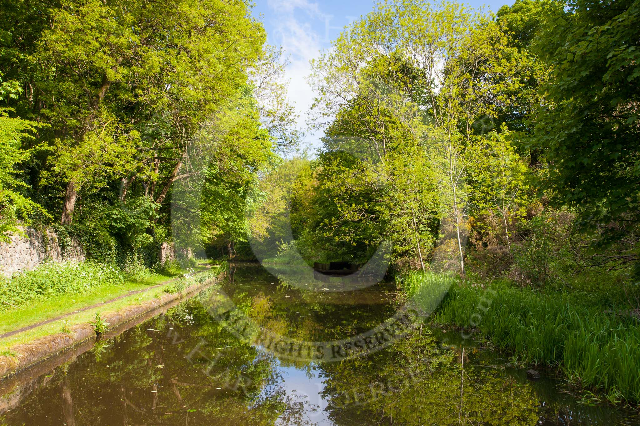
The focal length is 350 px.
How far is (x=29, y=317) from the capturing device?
7004mm

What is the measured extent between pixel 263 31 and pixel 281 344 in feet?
42.2

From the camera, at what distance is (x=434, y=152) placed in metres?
11.7

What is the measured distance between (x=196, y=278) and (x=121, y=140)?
25.6ft

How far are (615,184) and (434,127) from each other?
787cm

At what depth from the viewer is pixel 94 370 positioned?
529cm

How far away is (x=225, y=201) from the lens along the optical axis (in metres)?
18.2

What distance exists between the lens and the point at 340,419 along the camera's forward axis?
4012 millimetres

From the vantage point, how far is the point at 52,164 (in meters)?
11.1

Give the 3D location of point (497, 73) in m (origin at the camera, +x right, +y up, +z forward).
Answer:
(6.06, 4.74, 11.98)

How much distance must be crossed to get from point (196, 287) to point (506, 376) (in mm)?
13698

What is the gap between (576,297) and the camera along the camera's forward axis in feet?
21.8

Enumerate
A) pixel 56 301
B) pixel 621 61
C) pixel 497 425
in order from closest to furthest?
pixel 497 425 → pixel 621 61 → pixel 56 301

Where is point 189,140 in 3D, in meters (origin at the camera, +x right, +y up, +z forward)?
(-5.12, 2.86, 13.84)

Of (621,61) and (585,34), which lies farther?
(585,34)

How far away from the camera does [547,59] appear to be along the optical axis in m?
6.25

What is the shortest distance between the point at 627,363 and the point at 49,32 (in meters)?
14.2

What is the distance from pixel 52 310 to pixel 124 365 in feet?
12.1

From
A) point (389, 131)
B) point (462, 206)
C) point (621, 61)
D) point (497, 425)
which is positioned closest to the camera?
point (497, 425)

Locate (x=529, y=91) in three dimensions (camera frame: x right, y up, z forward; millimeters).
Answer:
(9104, 5282, 15297)

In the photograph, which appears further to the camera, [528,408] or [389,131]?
[389,131]

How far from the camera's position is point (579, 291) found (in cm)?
693

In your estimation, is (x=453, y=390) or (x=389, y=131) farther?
(x=389, y=131)
